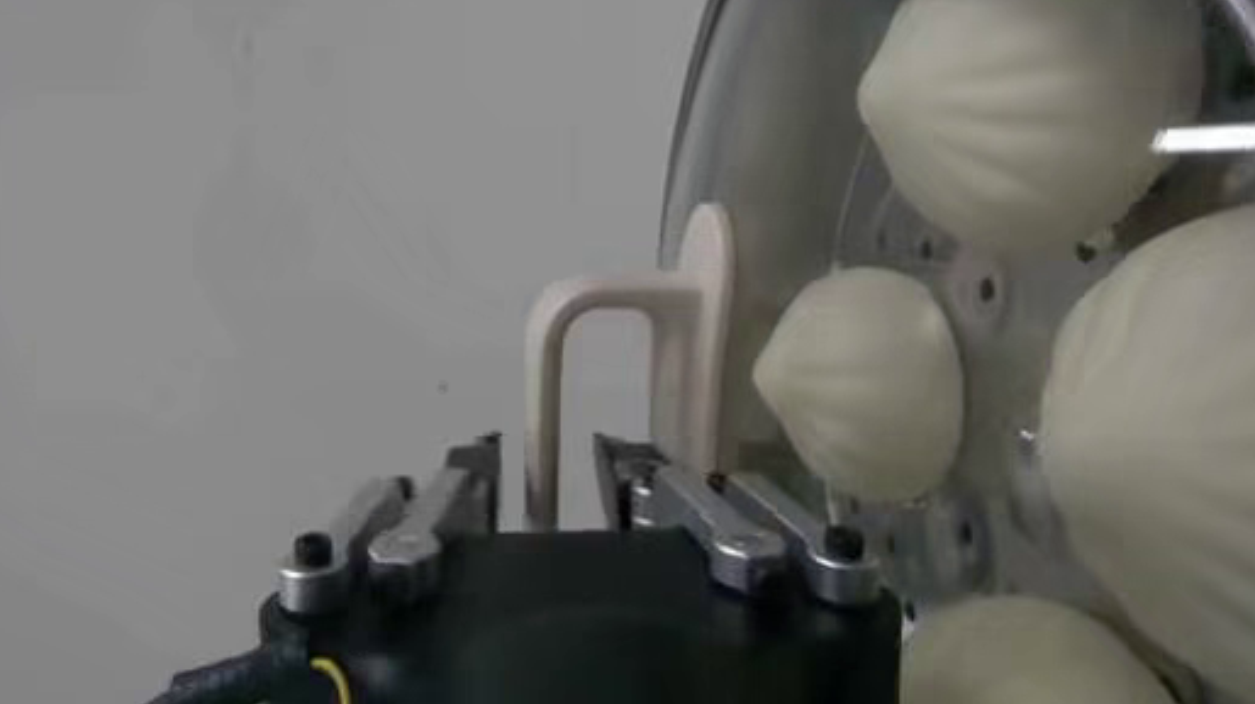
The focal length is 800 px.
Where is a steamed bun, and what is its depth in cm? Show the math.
Location: (1036, 62)
Edges: (903, 4), (1149, 143)
Apparent span = sqrt((1149 - 903)**2 + (143 - 4)**2) = 283 px
True span ~ 6.1 cm
Distance = focal length * true span / apparent span = 800 * 6.1 / 283 = 17.2 cm
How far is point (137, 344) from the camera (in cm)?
54.7
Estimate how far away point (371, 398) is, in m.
0.550
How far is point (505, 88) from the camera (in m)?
0.534
